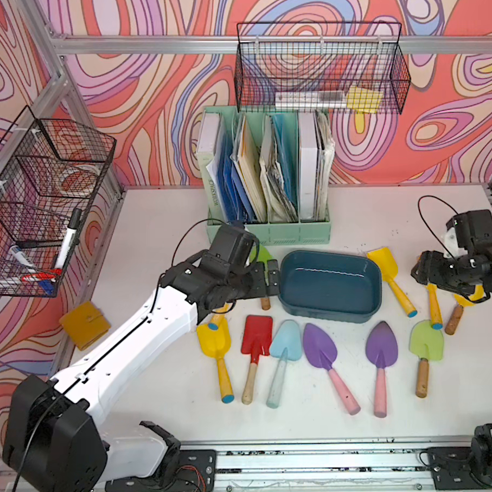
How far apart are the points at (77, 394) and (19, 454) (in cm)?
9.2
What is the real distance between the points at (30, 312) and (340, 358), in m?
0.688
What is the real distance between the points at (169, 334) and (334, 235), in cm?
68.0
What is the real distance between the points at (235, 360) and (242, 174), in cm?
43.6
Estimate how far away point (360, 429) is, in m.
0.803
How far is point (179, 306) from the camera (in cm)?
52.7
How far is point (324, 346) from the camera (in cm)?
90.7
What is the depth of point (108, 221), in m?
1.211
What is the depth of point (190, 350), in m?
0.904
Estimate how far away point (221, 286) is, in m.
0.581
